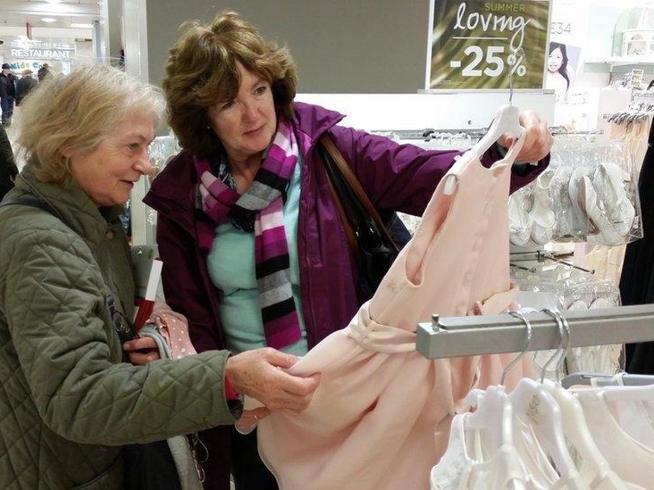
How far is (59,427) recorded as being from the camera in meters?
1.14

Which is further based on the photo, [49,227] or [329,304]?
[329,304]

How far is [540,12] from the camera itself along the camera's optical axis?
2544 mm

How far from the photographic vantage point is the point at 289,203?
5.24ft

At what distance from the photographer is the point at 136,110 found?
1.33 metres

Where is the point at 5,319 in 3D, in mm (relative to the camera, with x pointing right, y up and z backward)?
(-557, -130, -1207)

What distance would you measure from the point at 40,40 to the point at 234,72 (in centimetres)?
2690

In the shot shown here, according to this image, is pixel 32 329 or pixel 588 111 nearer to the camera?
pixel 32 329

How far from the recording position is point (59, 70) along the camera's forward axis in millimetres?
1355

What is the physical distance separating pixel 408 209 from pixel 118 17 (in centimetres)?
333

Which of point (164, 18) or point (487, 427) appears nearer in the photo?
point (487, 427)

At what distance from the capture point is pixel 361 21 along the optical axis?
105 inches

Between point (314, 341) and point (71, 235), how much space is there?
1.90 ft

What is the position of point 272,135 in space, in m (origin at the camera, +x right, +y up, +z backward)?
(-0.12, 0.25, -1.60)

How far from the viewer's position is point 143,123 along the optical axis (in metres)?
1.36

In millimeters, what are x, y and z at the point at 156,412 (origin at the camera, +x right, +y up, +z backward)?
(-278, -275, -1144)

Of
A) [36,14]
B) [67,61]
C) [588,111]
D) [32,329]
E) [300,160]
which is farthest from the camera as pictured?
[36,14]

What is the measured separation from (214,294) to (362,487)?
558 mm

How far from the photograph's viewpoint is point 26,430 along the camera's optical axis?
4.09 feet

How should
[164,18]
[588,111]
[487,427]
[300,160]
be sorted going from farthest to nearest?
[588,111] → [164,18] → [300,160] → [487,427]

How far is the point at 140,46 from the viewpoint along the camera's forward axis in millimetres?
2371

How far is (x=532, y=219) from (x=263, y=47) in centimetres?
110

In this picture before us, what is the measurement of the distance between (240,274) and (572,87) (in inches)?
235
